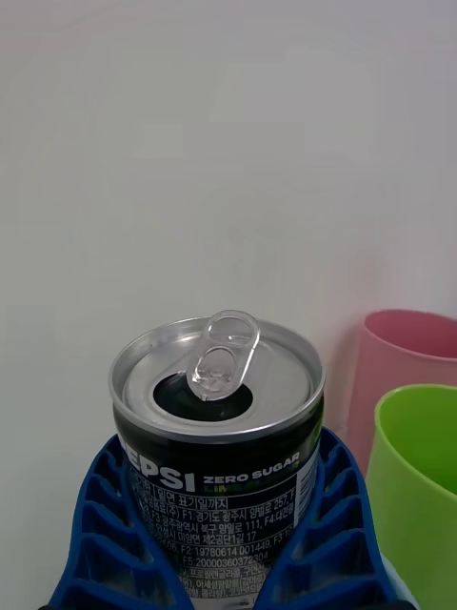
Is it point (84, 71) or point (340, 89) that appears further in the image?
point (340, 89)

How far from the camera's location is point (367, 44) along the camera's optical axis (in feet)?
1.342

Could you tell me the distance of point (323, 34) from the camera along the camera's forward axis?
37.0cm

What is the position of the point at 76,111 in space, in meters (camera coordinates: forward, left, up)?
(0.260, 0.106, 0.137)

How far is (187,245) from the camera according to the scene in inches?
13.71

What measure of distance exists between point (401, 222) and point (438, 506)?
41.2cm

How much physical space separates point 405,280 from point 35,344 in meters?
0.543

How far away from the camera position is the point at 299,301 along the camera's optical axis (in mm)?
476

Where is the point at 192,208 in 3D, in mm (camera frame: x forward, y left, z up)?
(340, 31, 90)

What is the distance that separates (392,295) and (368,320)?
72 mm

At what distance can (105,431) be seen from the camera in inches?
14.00

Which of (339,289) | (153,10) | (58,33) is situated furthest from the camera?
(339,289)

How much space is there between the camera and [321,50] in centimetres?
37.5

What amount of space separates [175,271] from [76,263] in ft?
0.296

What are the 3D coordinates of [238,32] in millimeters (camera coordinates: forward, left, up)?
(316, -10, 233)

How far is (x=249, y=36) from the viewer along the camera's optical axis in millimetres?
323

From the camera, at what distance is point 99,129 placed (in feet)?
0.893

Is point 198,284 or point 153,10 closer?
point 153,10

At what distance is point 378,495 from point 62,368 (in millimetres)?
287

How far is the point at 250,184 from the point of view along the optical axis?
0.372 meters

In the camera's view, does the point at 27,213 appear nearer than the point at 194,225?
Yes

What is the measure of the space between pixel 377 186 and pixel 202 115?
28.7 centimetres

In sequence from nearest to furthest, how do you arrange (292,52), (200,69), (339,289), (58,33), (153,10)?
1. (58,33)
2. (153,10)
3. (200,69)
4. (292,52)
5. (339,289)
